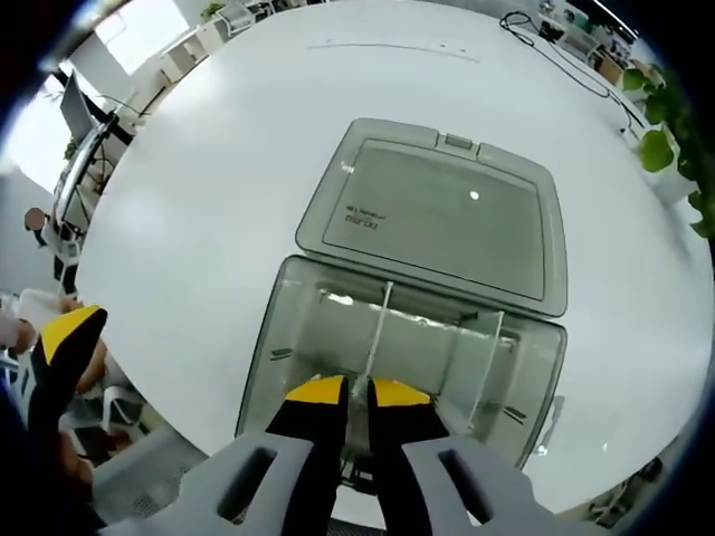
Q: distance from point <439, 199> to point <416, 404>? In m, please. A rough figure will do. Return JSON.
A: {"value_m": 0.12}
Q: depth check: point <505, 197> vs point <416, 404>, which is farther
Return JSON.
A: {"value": "point <505, 197>"}
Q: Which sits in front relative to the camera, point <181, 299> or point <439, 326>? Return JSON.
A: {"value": "point <439, 326>"}
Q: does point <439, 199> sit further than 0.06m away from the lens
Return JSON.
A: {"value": true}
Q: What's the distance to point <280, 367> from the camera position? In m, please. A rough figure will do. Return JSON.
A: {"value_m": 0.14}
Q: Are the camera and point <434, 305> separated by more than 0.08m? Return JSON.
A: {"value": true}
